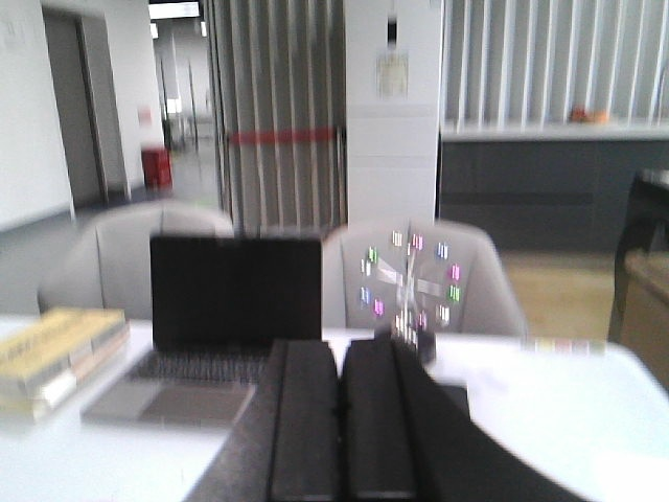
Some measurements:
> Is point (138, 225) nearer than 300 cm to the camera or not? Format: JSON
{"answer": true}
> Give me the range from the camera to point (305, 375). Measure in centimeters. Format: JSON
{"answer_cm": 10.1}
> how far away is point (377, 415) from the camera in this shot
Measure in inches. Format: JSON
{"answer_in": 3.6}
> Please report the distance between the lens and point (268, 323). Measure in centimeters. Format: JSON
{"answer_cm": 86.6}
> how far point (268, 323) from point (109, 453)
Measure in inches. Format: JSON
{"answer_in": 11.9}
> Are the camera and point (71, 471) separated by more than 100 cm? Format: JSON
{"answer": false}
